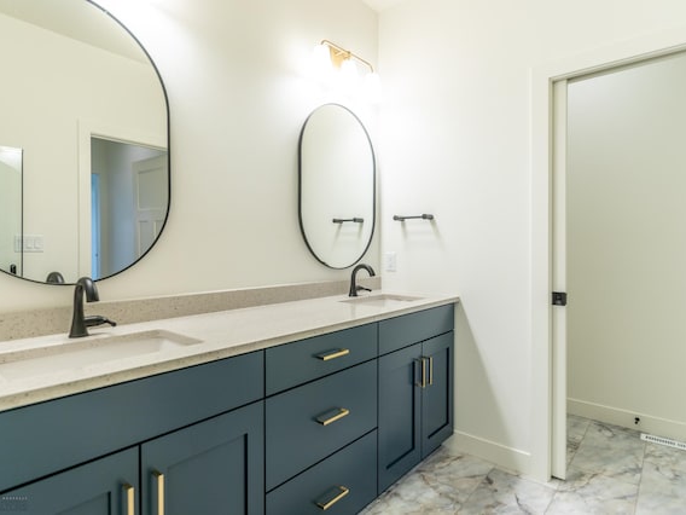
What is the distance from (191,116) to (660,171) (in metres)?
2.64

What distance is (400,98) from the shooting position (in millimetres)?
2492

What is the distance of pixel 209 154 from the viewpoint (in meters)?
1.74

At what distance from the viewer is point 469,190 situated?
2207mm

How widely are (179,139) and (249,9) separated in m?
0.76

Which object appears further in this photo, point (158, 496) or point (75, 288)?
point (75, 288)

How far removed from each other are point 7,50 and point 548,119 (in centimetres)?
212

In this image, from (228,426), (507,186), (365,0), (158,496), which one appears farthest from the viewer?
(365,0)

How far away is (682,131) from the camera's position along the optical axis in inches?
92.6

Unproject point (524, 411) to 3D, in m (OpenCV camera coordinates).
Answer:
(0.91, 0.77, 2.03)

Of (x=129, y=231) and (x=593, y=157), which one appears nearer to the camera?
(x=129, y=231)

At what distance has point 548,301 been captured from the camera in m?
1.93

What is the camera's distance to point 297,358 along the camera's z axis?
1.32 meters

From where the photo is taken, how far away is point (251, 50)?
6.24 feet

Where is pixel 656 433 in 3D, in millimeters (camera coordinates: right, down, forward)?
(1891, 1060, 2433)

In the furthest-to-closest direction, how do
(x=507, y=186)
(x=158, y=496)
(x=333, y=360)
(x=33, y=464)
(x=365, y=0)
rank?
(x=365, y=0), (x=507, y=186), (x=333, y=360), (x=158, y=496), (x=33, y=464)

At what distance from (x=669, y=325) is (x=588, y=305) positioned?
429mm

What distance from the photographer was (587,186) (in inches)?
106

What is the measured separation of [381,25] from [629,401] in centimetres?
286

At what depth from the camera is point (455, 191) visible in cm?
226

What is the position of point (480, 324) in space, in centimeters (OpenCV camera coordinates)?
(74, 36, 218)

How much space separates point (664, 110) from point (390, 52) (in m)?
1.68

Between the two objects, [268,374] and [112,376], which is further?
[268,374]
